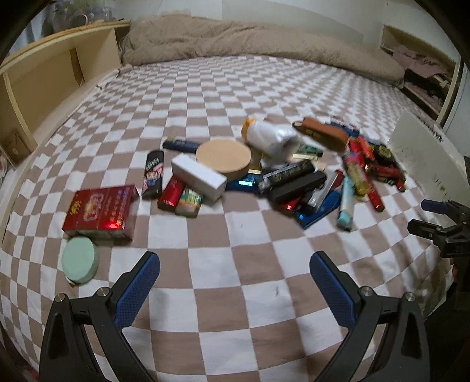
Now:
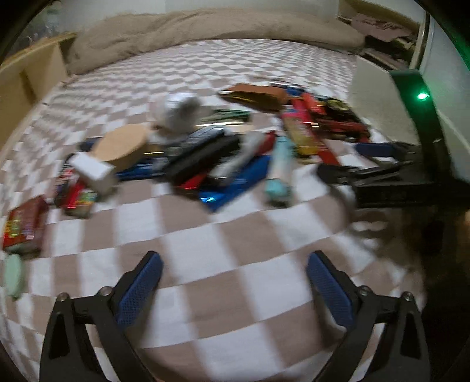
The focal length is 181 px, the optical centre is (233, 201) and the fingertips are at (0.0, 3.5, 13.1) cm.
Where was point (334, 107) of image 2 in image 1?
[381, 154]
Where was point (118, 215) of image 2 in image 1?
[228, 220]
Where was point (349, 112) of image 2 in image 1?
[392, 159]
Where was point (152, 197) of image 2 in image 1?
[256, 210]
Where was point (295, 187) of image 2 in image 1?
[354, 218]
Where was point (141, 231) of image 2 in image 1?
[251, 236]
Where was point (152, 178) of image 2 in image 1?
[253, 193]
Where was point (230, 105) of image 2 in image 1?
[303, 138]
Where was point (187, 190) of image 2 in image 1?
[287, 209]
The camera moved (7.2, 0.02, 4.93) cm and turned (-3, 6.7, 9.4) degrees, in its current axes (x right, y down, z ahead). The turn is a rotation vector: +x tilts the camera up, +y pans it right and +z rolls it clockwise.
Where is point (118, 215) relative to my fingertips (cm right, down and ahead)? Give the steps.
Match in image 1: (228, 220)
Lens distortion: too large to triangulate
Depth by eye ≈ 12.9 cm
Right of the camera ≈ -9.6 cm
Down from the camera ≈ 1.1 cm
From the fingertips = (right, down, depth) - fingertips = (-9.6, 1.1, 12.9) - (0.0, 3.5, 13.1) = (-9.6, -2.4, -0.2) cm
Is that point where the fingertips would close? no
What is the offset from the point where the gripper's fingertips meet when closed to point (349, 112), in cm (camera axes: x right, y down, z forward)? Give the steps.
Match in image 1: (392, 159)
Lens distortion: too large to triangulate
Depth by eye ≈ 20.8 cm
Right of the camera ≈ 17.7 cm
Down from the camera ≈ -13.5 cm
From the fingertips = (right, down, depth) - fingertips = (17.7, -13.5, 20.8) - (0.0, 3.5, 13.1) = (17.7, -17.0, 7.7) cm
Is that point where the fingertips would close? no
